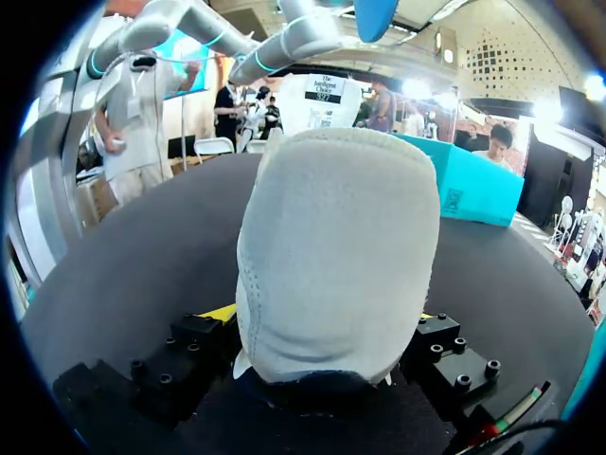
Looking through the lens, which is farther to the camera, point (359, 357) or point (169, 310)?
point (169, 310)

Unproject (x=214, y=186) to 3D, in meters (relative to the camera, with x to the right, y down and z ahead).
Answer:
(-0.220, -0.101, 0.384)

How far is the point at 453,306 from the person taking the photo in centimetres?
14.6

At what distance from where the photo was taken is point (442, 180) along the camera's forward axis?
0.987 feet

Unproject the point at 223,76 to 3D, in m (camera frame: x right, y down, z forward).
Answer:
(-2.122, -3.602, 3.154)

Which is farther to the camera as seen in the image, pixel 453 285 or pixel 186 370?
pixel 453 285

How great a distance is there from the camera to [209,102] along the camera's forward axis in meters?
3.021

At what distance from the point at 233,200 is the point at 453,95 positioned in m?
6.565

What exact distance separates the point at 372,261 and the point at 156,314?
166mm

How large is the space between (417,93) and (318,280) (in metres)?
6.573

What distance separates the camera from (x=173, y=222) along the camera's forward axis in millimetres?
240

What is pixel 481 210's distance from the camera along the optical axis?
326 mm

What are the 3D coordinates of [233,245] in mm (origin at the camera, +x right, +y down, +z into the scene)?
(-92, 13, 209)

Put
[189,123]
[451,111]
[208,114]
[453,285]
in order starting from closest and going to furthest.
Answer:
[453,285] < [189,123] < [208,114] < [451,111]

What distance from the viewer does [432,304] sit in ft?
0.492

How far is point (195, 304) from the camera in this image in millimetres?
131

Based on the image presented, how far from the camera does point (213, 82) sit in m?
2.876

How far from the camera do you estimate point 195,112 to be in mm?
2693

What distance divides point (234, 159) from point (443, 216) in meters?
0.693

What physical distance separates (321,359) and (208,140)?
6.522 feet

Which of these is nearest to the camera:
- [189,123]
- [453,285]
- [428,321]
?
[428,321]

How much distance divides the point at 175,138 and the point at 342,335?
3057 mm

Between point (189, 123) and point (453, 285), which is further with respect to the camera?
point (189, 123)
